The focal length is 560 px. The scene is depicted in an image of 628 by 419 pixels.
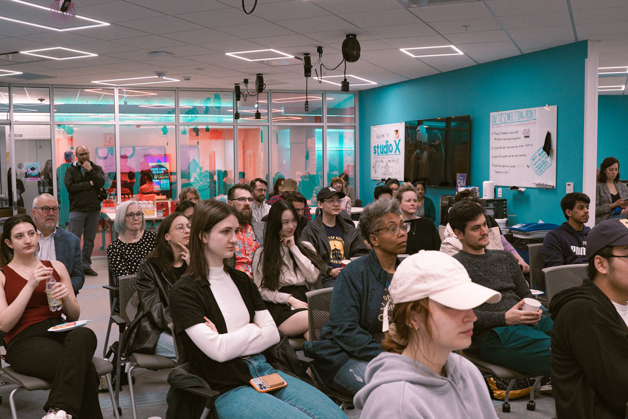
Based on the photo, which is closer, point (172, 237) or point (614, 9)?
point (172, 237)

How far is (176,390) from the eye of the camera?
7.62 feet

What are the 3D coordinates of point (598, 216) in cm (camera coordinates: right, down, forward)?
(371, 9, 738)

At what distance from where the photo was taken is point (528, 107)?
26.9 ft

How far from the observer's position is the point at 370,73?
10.3 meters

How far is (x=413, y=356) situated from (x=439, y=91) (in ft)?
30.5

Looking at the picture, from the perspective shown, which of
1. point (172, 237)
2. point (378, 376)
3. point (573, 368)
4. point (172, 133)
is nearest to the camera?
point (378, 376)

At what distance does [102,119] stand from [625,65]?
978cm

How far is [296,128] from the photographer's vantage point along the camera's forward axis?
12.9 m

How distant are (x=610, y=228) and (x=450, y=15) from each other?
14.7ft

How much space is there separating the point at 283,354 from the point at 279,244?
151 cm

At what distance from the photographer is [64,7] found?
4.18 metres

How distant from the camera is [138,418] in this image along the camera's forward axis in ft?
12.0

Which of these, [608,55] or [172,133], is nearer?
[608,55]

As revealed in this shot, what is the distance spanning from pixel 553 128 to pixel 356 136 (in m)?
5.80

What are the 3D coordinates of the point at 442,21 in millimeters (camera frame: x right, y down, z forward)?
(1451, -2116, 6396)

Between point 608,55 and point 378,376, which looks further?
point 608,55

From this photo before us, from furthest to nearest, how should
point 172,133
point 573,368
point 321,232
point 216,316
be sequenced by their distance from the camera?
point 172,133 > point 321,232 > point 216,316 > point 573,368

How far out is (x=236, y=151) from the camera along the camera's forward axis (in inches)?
496

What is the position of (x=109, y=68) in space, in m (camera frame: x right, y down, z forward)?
(-3.35, -2.30, 9.25)

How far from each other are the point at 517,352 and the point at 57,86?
10625mm

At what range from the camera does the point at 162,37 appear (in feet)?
23.2

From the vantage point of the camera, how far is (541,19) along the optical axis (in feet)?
20.8
